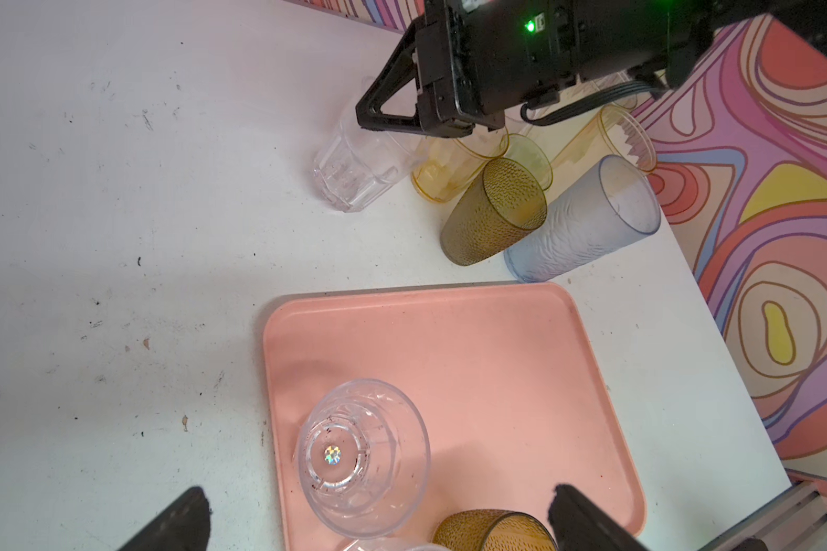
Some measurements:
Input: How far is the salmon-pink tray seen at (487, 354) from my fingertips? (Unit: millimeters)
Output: Around 307 millimeters
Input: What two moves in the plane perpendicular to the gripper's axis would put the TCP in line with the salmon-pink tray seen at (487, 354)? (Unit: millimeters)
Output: Right: 117 millimeters and down: 124 millimeters
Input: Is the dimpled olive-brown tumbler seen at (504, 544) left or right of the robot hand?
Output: Right
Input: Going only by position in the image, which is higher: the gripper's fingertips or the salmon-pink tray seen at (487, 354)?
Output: The salmon-pink tray seen at (487, 354)
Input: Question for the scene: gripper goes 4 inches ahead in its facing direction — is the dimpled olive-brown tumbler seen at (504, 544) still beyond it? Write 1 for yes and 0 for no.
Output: 0
